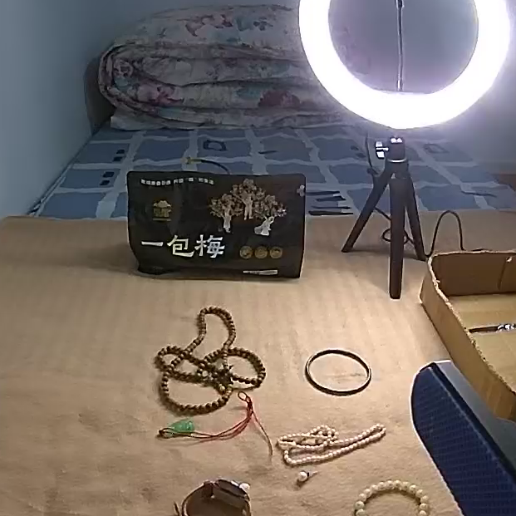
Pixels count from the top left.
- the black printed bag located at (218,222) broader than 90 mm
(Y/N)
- Y
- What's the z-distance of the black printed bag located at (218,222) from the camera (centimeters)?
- 67.0 cm
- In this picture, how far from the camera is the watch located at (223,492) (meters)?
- 0.366 m
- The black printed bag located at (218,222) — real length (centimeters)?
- 23.3 cm
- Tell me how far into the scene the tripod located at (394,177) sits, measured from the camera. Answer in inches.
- 25.0 in
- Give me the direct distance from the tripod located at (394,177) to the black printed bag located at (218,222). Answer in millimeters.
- 239 mm
